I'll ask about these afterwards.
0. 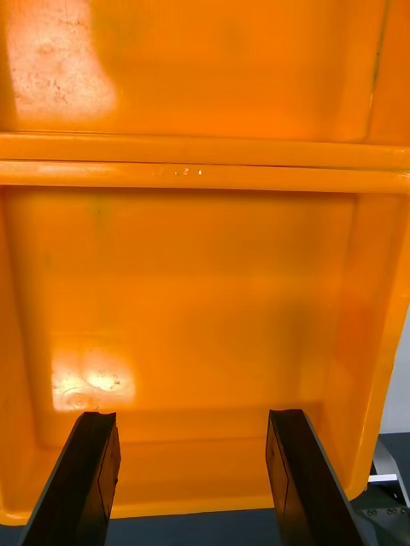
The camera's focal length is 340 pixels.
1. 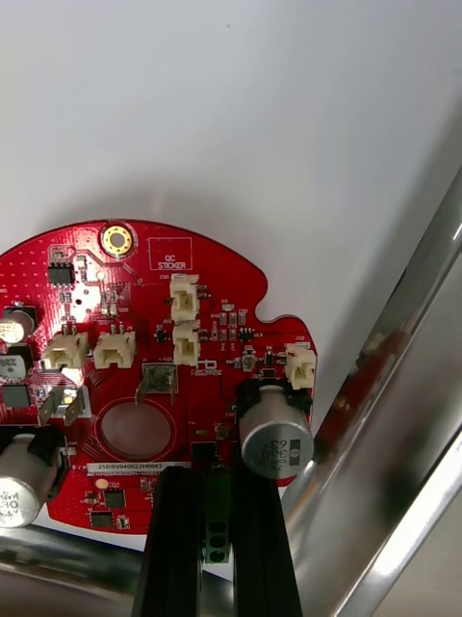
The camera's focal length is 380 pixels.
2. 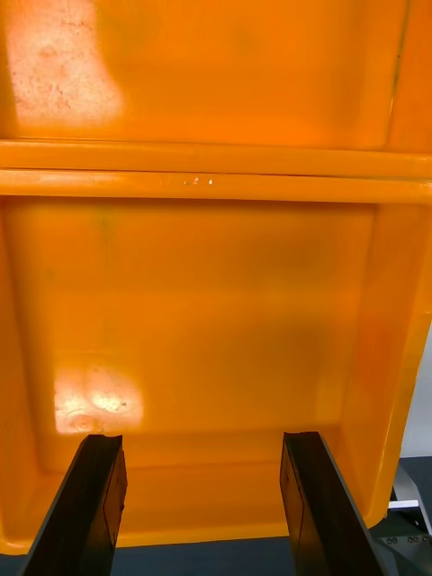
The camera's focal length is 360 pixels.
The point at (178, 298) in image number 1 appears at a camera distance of 0.081 meters.
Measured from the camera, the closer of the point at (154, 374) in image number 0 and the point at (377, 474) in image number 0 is the point at (154, 374) in image number 0.
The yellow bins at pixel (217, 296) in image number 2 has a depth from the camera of 0.304 meters.
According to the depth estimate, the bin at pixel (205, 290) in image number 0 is 0.307 meters from the camera.
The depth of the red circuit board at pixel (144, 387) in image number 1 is 0.094 meters.
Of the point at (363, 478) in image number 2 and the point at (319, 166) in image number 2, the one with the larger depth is the point at (363, 478) in image number 2.
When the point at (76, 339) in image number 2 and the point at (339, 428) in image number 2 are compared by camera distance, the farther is the point at (339, 428) in image number 2.
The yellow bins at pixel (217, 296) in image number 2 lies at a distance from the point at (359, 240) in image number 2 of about 0.130 meters.
